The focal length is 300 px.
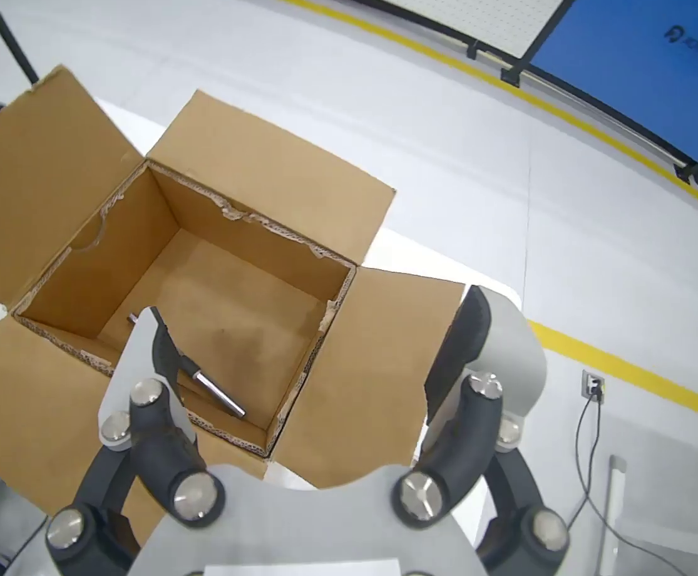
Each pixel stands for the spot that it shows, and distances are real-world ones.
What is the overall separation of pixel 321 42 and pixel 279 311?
192.2 cm

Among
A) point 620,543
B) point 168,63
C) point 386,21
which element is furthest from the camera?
point 386,21

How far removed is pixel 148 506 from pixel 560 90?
2733mm

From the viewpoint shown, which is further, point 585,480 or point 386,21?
point 386,21

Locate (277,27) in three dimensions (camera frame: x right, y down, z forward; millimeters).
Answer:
(-422, -1535, 1667)

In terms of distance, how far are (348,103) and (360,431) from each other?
1698mm

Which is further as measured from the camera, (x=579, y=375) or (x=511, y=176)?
(x=511, y=176)

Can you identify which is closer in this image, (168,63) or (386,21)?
(168,63)

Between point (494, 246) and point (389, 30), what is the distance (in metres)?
1.591

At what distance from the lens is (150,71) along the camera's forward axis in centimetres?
136.1

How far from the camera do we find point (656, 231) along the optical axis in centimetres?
179.4

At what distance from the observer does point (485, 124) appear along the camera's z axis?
175.7 cm

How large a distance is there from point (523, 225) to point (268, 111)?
1395 millimetres

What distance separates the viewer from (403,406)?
0.279m

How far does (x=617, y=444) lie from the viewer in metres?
1.203

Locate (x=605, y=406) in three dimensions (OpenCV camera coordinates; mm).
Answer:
(1029, 482, 1250)

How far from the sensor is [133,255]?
41.2 cm

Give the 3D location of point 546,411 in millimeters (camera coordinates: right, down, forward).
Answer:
(735, 471, 1174)

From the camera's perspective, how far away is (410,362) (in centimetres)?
29.5

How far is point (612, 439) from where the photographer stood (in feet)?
3.956

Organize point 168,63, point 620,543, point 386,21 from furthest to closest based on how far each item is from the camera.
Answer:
1. point 386,21
2. point 168,63
3. point 620,543

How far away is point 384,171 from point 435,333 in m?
1.311

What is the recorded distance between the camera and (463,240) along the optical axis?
4.659ft
